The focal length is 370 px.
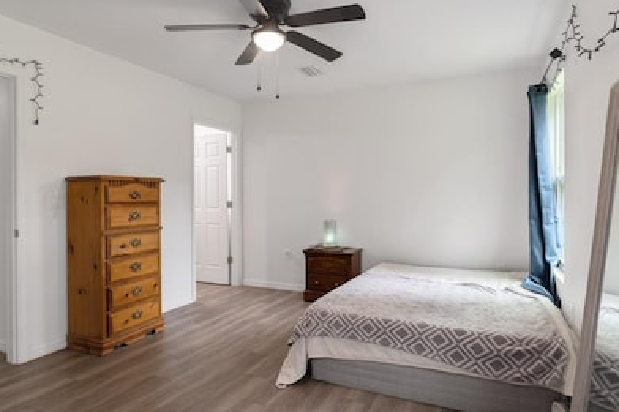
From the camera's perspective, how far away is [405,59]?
11.7 ft

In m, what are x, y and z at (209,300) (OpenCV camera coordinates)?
(-1.22, 1.14, 4.55)

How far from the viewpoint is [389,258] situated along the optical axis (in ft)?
14.8

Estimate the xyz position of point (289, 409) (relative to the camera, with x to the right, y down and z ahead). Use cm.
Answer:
(-12, 120, 224)

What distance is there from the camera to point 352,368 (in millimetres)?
2501

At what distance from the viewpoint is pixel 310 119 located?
4.86m

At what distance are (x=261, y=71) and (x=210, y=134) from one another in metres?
1.75

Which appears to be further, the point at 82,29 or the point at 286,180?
the point at 286,180

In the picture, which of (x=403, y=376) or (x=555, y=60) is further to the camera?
(x=555, y=60)

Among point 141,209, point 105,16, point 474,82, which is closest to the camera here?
point 105,16

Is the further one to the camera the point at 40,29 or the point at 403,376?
the point at 40,29

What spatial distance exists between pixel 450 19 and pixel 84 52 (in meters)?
3.07

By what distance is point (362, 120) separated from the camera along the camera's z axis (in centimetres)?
460

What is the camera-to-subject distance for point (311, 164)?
4883 mm

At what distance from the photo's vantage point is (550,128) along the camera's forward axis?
3.29 meters

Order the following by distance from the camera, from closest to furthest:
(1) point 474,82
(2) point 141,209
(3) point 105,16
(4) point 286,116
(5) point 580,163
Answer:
(5) point 580,163 < (3) point 105,16 < (2) point 141,209 < (1) point 474,82 < (4) point 286,116

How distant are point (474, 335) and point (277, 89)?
350 cm

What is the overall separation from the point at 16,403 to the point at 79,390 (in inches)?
13.1

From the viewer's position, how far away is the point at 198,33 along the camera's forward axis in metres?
2.95

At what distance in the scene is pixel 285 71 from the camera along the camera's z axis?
3.90 meters

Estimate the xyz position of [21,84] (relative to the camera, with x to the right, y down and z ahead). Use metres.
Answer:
(-2.20, -0.93, 2.81)

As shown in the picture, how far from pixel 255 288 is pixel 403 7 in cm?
384

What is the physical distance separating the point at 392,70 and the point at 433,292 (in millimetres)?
2285
